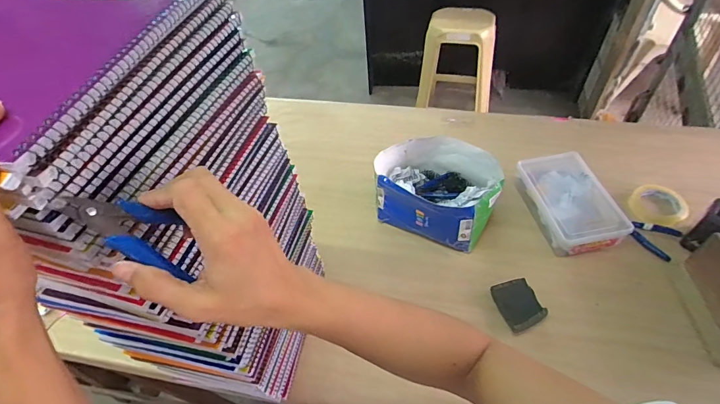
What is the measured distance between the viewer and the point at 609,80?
2.348 m

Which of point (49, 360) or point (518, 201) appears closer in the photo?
point (49, 360)

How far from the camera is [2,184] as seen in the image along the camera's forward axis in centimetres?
21.0

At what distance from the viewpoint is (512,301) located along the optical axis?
2.437ft

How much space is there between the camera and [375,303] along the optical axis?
33.4cm

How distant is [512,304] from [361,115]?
2.348ft

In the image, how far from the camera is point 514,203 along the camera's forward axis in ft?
3.094

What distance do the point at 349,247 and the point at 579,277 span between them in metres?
0.499

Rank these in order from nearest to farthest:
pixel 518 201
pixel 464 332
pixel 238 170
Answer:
pixel 464 332 < pixel 238 170 < pixel 518 201

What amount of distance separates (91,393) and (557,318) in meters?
1.538

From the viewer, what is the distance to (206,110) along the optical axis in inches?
13.83

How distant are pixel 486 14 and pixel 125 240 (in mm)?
2490

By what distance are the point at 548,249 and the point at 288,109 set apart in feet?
2.844

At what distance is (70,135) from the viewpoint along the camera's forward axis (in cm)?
23.3

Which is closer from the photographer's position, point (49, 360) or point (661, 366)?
point (49, 360)

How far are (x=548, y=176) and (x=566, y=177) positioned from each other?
42 millimetres

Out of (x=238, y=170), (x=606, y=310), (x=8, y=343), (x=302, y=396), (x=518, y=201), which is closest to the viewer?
(x=8, y=343)

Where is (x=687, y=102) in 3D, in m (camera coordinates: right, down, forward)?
(1.440, -0.439, 1.676)

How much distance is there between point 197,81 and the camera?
1.102ft

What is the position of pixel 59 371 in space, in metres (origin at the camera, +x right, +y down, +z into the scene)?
(-0.193, 0.109, 0.252)

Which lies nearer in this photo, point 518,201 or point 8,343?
point 8,343

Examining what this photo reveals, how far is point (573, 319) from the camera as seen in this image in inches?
29.96

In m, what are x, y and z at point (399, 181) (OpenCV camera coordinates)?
(0.092, -0.048, 0.903)
